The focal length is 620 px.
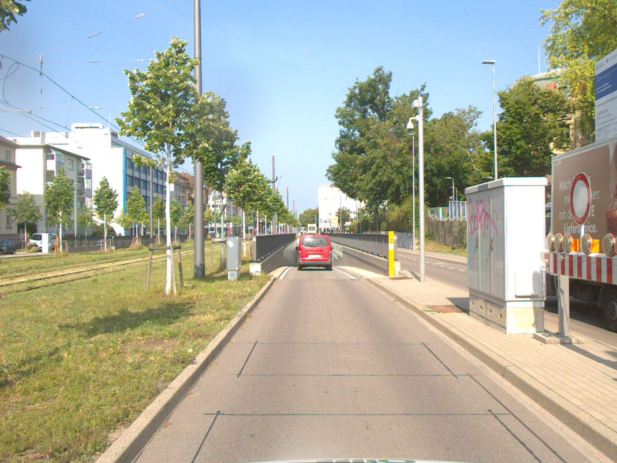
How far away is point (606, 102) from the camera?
2793 cm

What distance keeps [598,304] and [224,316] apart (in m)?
6.72

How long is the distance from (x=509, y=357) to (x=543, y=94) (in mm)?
66814

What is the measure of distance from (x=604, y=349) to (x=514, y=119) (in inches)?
2341

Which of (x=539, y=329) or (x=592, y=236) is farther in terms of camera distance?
(x=592, y=236)

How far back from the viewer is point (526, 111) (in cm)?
6273

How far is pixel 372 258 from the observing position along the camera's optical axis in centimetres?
2986

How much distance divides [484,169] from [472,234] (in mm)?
57416

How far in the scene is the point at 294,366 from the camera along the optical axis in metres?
7.48

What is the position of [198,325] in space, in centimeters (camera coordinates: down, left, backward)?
(136, 167, -956)

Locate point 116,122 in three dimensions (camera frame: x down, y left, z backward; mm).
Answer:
(-2501, 4626, -15190)

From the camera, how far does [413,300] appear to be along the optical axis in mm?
13938

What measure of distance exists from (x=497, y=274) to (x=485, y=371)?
257cm

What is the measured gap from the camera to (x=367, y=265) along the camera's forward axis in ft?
105

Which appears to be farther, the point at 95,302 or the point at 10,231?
the point at 10,231

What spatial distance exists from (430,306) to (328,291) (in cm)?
566

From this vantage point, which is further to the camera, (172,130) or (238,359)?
(172,130)

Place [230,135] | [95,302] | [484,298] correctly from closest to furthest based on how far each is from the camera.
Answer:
[484,298], [95,302], [230,135]

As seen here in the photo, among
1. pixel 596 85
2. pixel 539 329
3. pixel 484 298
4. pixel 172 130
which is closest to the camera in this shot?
pixel 539 329

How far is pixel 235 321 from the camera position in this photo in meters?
10.5

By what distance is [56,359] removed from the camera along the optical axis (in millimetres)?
7522

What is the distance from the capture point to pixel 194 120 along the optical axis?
15.8 metres

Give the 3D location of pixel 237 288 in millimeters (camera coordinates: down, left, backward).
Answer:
(1518, 2010, -17708)
